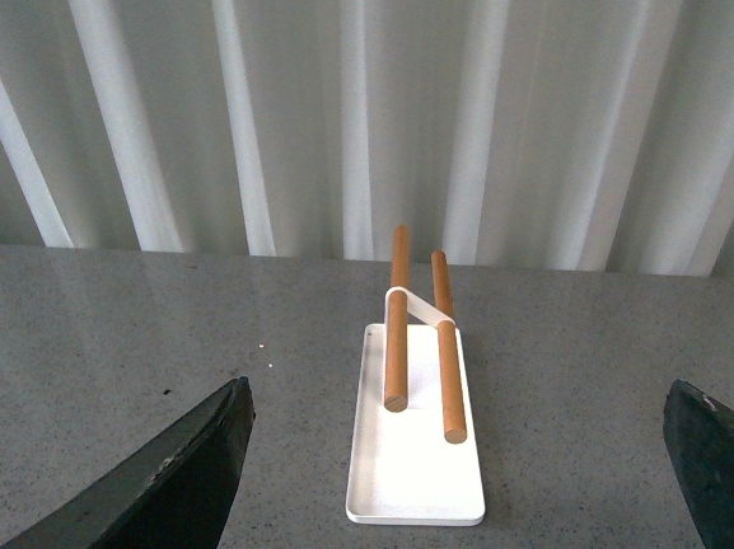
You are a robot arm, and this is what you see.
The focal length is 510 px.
the white tray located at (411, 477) forward offset from fingertips along the gripper's axis = 203mm
Up/down to aim the gripper at the white tray (camera frame) = down
